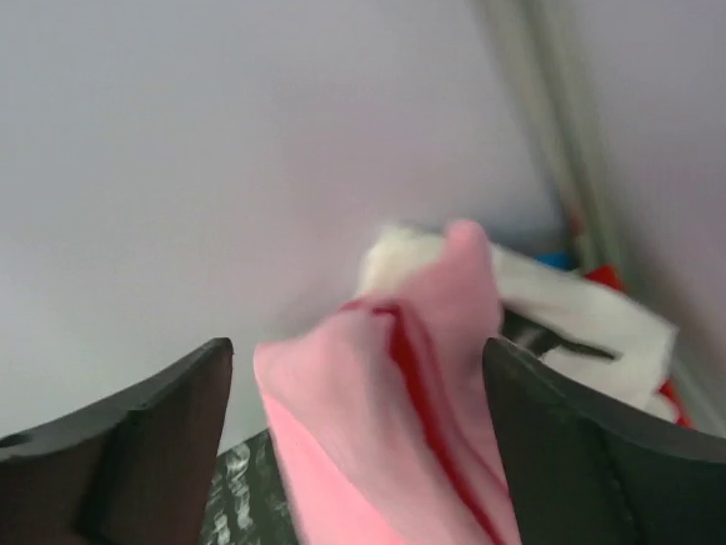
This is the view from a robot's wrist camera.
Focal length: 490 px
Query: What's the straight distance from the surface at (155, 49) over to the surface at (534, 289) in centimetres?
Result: 25.8
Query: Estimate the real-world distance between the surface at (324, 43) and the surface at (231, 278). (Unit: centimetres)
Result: 16.9
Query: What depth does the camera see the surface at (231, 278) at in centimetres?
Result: 33.1
